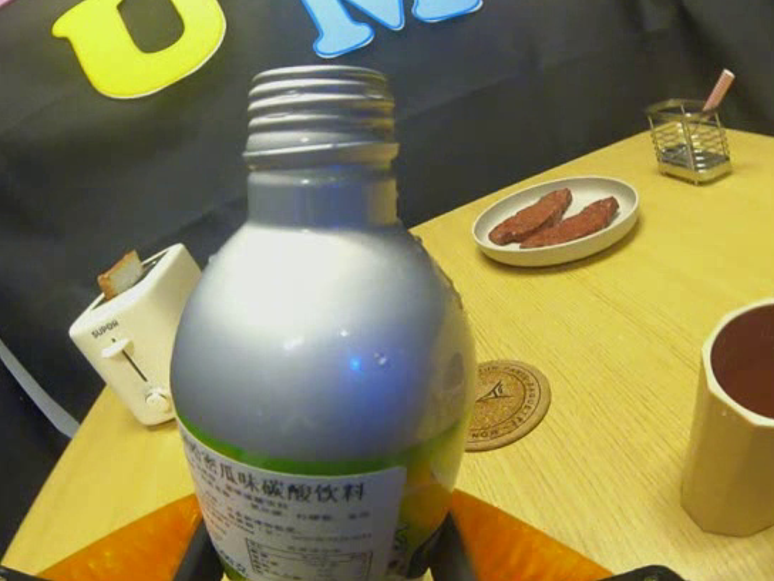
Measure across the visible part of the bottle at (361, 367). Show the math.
Real size ≈ 5.6 cm
Edges: (176, 342), (470, 382)
Size in pixels = √((470 − 176)² + (382 − 342)²) = 297 px
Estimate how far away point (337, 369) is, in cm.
7.3
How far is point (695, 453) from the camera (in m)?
0.135
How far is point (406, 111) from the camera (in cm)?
68.0
